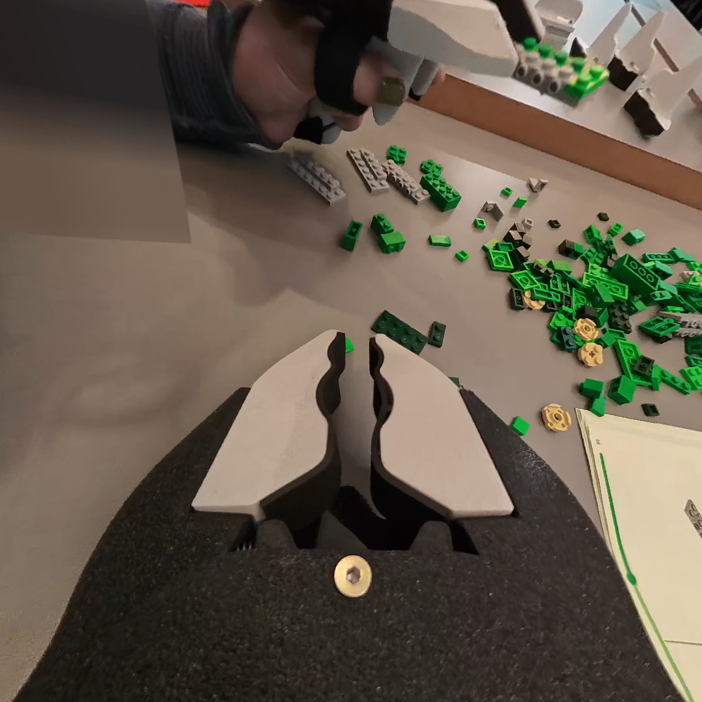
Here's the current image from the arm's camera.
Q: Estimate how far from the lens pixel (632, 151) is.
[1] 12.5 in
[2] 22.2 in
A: 1
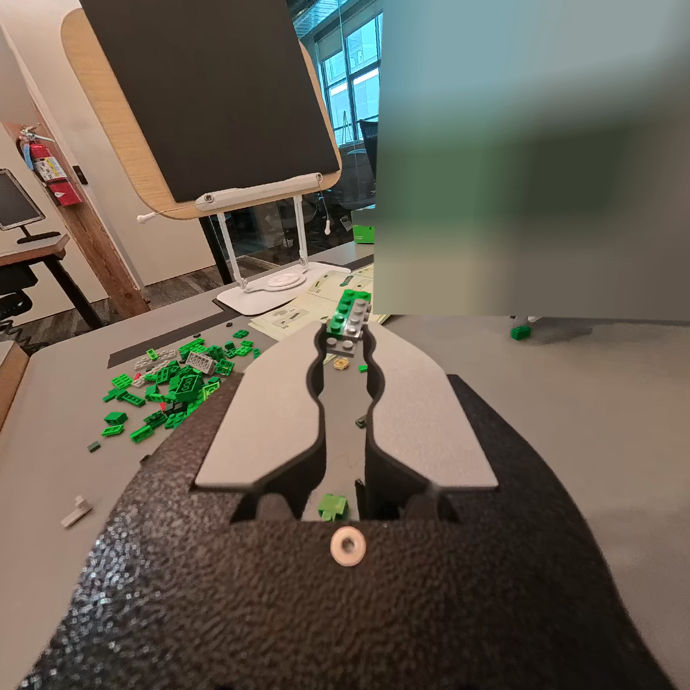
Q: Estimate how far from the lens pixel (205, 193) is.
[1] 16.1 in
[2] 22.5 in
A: 1
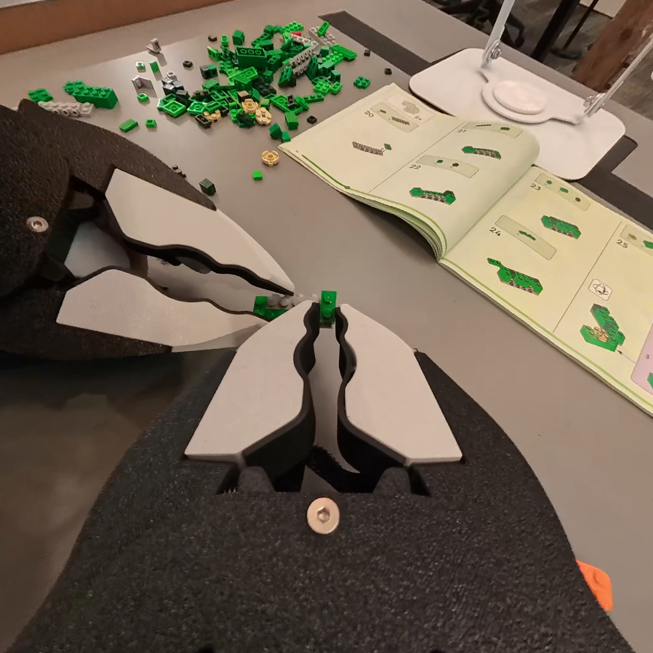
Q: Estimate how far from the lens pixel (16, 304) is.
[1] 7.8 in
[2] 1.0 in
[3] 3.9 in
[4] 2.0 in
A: 3
